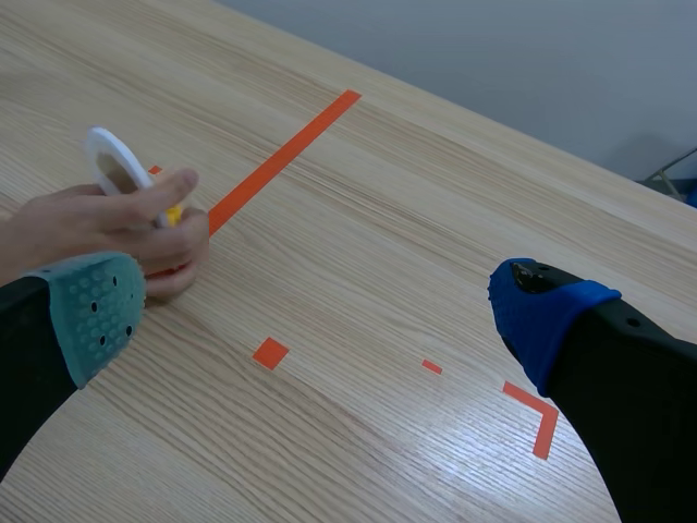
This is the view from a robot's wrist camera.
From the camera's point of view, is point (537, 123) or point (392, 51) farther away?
point (537, 123)
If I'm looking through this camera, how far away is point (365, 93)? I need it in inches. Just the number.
20.1
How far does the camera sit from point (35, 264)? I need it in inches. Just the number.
10.4
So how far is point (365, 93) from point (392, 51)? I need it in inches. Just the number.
21.5
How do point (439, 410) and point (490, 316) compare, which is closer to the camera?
point (439, 410)
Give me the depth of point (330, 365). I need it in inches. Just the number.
12.2
